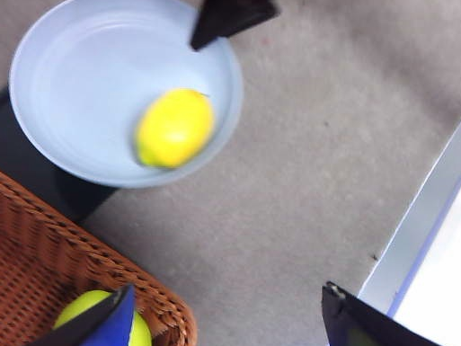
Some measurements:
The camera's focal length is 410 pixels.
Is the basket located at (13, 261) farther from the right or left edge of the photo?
Right
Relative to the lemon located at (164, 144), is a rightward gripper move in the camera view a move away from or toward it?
Away from
